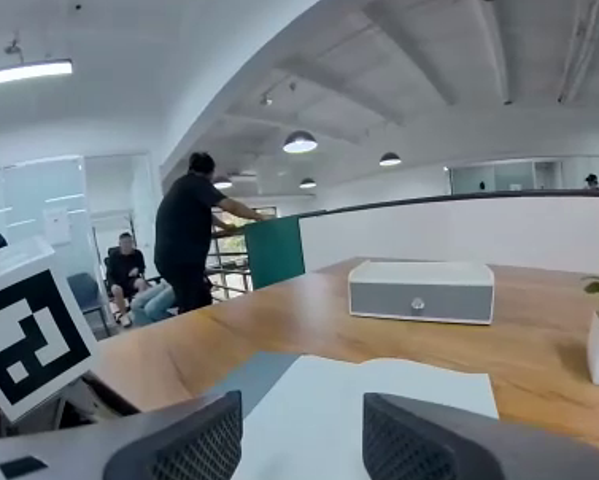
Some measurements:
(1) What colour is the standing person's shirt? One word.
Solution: Black
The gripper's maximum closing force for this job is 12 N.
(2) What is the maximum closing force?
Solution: The maximum closing force is 12 N.
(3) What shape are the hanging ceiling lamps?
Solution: The hanging lamps are dome-shaped.
(4) I'd like the distance from the camera to the white page seen at (331, 414).
Solution: 19 centimeters
(5) Which of the spot at pixel (477, 229) and the spot at pixel (229, 310) is at the front, depth-wise?
Solution: The spot at pixel (229, 310)
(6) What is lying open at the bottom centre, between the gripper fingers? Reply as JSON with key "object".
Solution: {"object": "notebook"}
